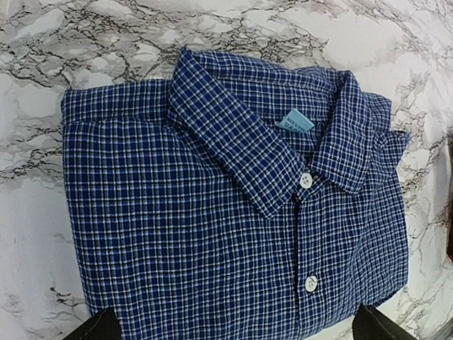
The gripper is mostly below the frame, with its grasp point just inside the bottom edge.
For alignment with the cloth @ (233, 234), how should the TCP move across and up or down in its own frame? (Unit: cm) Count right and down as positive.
(-0.2, 2.0)
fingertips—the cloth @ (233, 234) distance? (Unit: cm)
9.1
